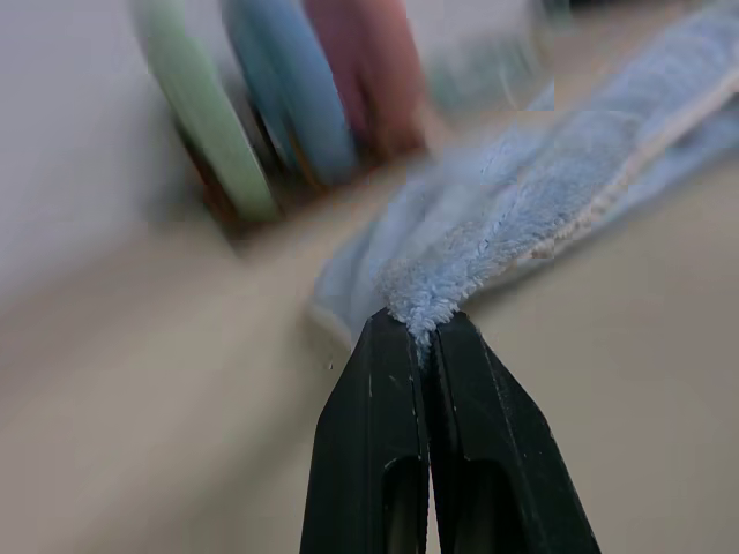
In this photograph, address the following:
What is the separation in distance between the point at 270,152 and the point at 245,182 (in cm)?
9.0

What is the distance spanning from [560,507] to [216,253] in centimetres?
41.4

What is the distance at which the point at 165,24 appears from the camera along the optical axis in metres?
0.316

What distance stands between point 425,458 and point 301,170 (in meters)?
0.390

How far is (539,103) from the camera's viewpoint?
0.502 meters

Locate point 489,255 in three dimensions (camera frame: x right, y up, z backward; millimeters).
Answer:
(25, 5, -97)

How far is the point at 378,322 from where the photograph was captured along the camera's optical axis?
82 mm

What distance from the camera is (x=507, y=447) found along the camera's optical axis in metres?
0.061

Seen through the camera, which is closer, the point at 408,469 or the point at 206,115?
the point at 408,469

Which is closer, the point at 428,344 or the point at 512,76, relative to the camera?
the point at 428,344

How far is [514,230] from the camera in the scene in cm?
9.5

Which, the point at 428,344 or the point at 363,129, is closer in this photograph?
the point at 428,344

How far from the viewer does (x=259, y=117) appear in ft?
1.397

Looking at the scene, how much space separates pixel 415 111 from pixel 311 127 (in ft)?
0.341

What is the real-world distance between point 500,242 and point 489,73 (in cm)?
56.0

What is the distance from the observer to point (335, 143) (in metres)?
0.388

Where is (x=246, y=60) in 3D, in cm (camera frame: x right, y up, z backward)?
(-10.6, 18.9, -39.0)

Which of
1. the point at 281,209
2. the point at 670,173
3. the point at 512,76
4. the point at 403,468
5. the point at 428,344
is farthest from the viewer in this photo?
the point at 512,76

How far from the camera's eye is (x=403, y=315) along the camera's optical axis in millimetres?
83

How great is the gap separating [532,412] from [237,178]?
1.102ft

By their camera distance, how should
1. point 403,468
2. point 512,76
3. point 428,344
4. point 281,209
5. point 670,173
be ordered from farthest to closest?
point 512,76 > point 281,209 > point 670,173 > point 428,344 > point 403,468

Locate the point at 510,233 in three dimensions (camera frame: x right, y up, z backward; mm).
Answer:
(29, 9, -95)

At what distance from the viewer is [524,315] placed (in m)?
0.261
